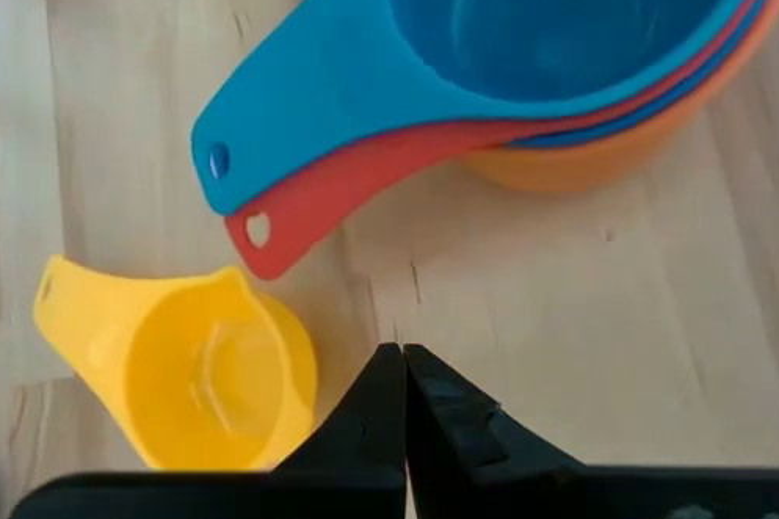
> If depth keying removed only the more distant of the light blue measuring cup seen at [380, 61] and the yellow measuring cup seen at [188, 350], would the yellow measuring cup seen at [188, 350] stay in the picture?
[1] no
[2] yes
[1] no
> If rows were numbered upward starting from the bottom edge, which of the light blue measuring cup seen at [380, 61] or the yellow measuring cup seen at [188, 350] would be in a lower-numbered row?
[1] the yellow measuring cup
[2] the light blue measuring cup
[1] the yellow measuring cup
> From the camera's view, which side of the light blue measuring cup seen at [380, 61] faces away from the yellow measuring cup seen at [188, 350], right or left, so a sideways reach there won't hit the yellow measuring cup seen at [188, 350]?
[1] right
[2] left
[1] right
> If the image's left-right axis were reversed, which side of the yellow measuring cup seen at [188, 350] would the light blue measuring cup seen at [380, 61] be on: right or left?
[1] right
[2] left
[2] left
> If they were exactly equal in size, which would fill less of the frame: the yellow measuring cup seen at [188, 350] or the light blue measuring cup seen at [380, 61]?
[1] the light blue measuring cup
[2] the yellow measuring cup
[2] the yellow measuring cup
